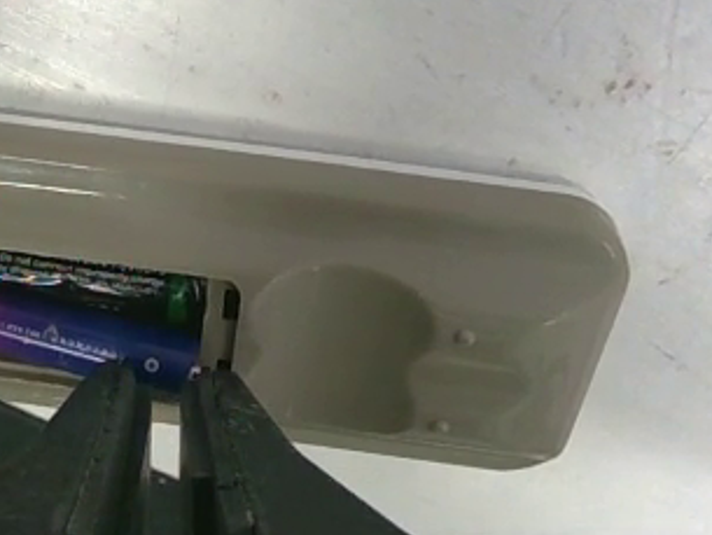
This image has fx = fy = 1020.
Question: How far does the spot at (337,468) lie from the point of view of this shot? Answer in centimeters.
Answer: 19.4 cm

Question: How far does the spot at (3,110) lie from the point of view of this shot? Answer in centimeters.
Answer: 15.2 cm

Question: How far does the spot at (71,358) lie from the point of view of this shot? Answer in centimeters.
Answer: 14.7 cm

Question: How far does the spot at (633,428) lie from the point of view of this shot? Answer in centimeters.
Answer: 18.9 cm

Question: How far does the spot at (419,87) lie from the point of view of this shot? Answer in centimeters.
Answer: 15.2 cm

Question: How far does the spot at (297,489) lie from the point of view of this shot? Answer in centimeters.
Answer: 9.4 cm

